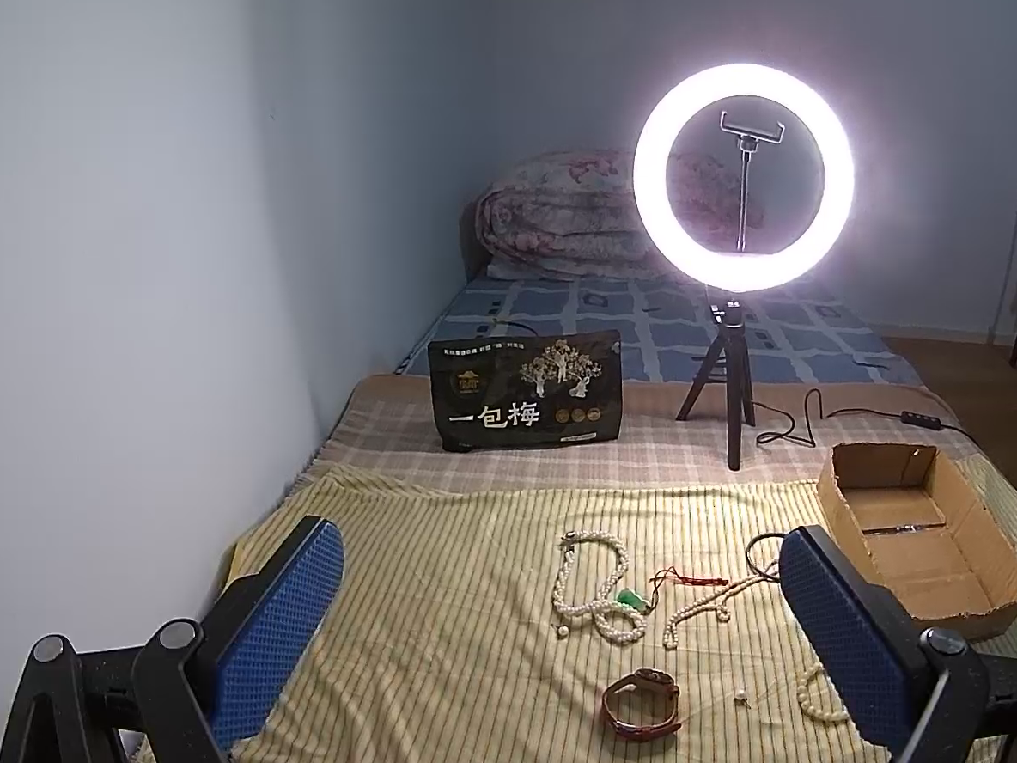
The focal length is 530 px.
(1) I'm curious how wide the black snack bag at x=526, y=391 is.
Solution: 14.2 centimeters.
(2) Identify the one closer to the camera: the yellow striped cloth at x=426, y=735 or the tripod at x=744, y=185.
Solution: The yellow striped cloth.
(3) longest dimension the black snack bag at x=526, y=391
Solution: 23.7 centimeters.
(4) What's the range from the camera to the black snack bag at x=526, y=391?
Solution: 65.4 centimeters.
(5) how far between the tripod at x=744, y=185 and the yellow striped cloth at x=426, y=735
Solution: 61.0 centimeters.
